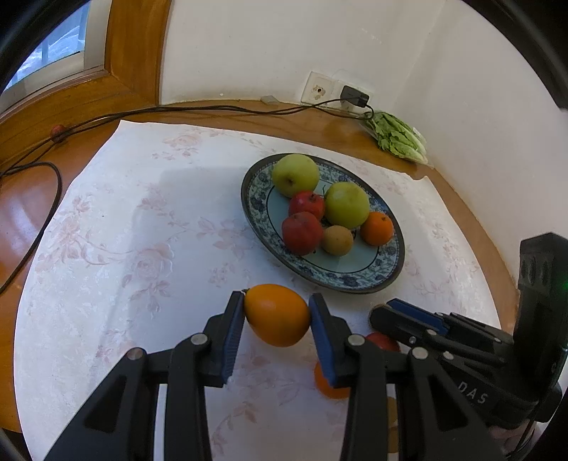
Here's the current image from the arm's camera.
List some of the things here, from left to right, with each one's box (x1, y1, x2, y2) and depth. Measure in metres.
blue patterned plate: [241, 154, 404, 293], 0.186 m
green apple: [272, 154, 320, 198], 0.184 m
red apple: [282, 211, 323, 256], 0.155 m
red apple: [288, 191, 325, 220], 0.176 m
white wall socket: [301, 71, 373, 113], 0.437 m
small brown fruit: [321, 225, 354, 256], 0.171 m
green apple: [325, 182, 370, 229], 0.181 m
black power adapter: [340, 85, 369, 108], 0.447 m
green lettuce: [365, 112, 428, 164], 0.431 m

